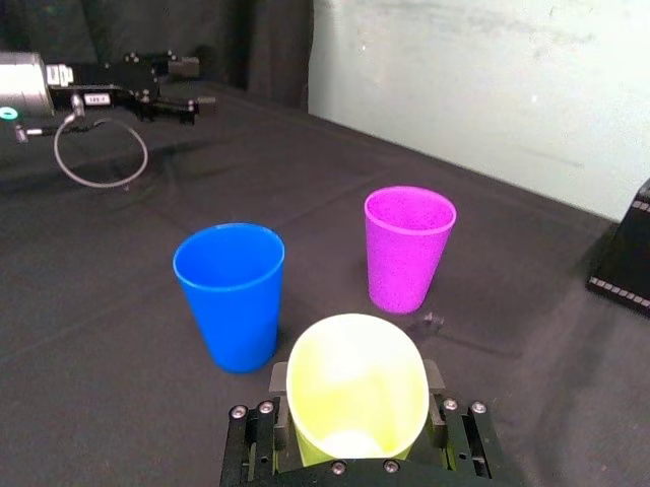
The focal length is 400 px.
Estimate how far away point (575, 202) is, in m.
0.69
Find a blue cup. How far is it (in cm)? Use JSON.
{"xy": [232, 294], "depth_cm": 21.1}
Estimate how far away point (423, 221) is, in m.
0.31
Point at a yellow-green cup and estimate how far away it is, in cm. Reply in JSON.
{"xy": [356, 391], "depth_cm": 18.3}
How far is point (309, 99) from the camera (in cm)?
108.3
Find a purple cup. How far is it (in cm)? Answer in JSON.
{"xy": [408, 250], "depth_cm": 26.5}
